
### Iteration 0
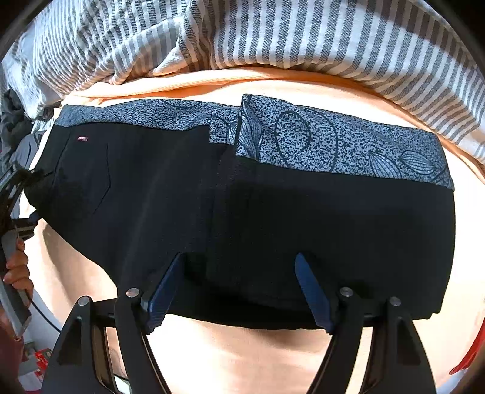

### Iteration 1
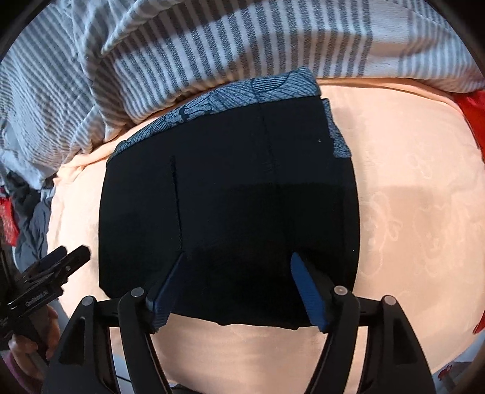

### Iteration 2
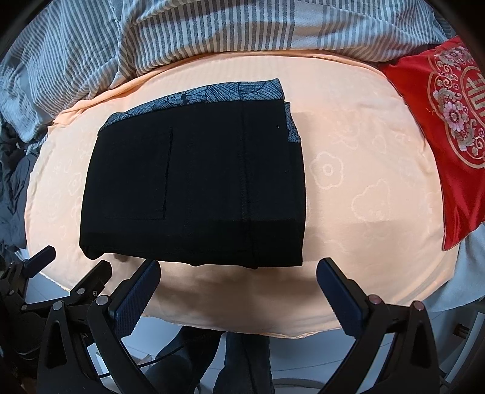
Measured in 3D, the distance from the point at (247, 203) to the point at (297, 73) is 274 mm.
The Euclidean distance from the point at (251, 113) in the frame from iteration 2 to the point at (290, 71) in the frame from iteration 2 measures 195 mm.
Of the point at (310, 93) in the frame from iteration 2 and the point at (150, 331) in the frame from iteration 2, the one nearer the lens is the point at (310, 93) in the frame from iteration 2.
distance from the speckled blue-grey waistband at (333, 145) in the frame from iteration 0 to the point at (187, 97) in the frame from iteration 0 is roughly 169 mm
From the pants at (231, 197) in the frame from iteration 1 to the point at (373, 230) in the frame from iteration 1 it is 132 mm.
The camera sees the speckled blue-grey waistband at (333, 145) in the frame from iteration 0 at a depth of 125 mm.
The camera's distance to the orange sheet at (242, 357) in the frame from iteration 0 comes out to 124 mm.
